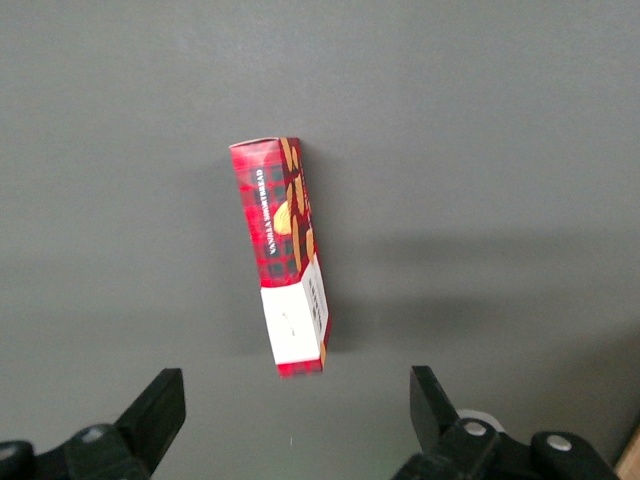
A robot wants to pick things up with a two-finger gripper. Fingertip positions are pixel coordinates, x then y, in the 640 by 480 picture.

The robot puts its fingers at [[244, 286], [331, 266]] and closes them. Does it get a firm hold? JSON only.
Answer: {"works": true}

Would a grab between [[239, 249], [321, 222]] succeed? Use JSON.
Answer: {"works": true}

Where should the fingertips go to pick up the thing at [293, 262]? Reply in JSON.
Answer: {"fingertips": [[243, 276], [325, 243]]}

